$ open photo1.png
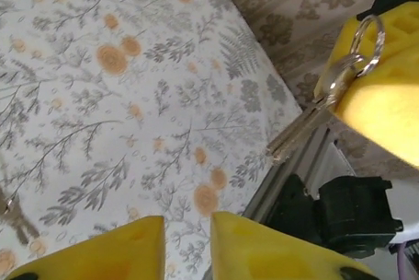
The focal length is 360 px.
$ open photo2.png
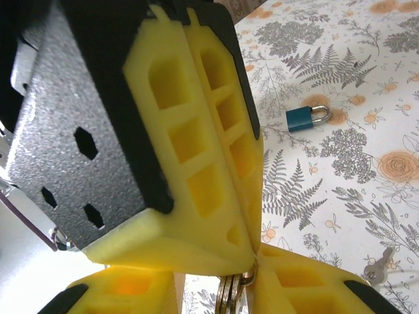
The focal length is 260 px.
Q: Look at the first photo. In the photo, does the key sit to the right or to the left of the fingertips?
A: right
